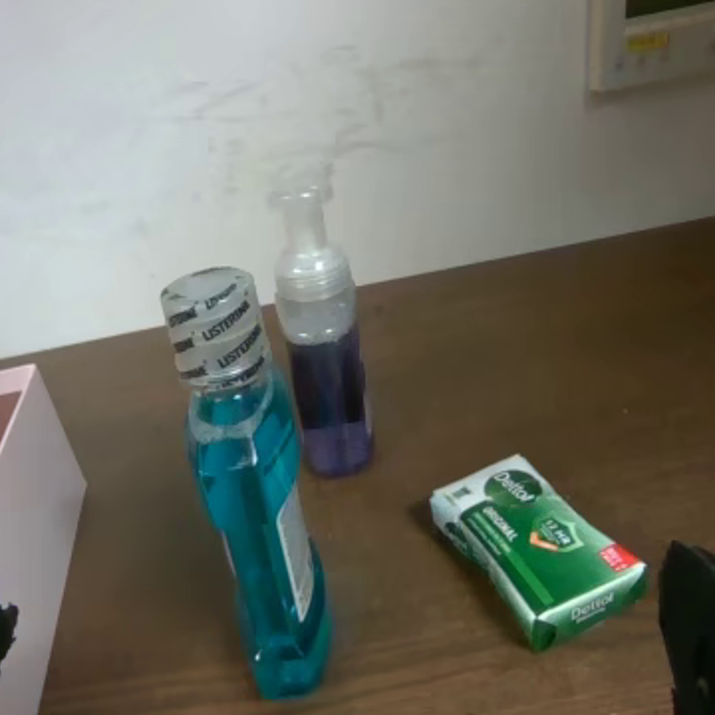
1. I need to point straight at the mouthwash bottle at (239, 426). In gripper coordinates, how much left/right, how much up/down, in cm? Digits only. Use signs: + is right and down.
(-2.0, 3.8)
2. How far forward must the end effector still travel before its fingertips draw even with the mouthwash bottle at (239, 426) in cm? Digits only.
11.2
